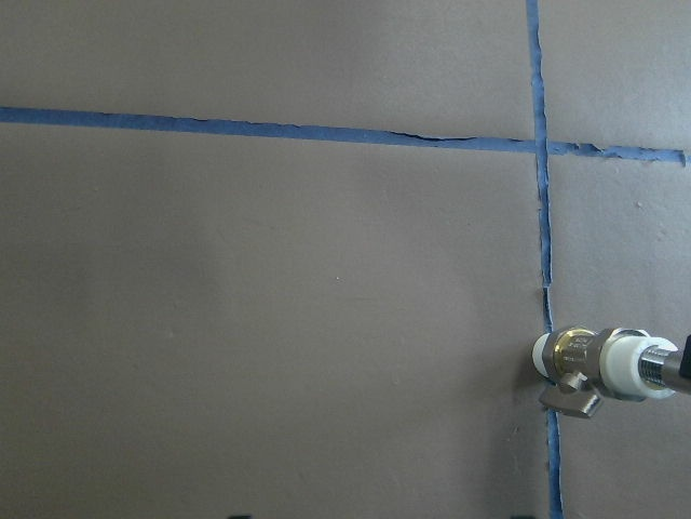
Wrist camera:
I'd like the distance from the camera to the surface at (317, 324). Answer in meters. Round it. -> 0.33 meters
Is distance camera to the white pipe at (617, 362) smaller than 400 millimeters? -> yes
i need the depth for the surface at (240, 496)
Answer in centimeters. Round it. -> 31 centimeters
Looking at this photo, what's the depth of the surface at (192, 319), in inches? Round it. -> 13 inches
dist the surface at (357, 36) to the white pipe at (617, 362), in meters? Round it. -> 0.27 meters
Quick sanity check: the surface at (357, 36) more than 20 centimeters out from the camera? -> yes
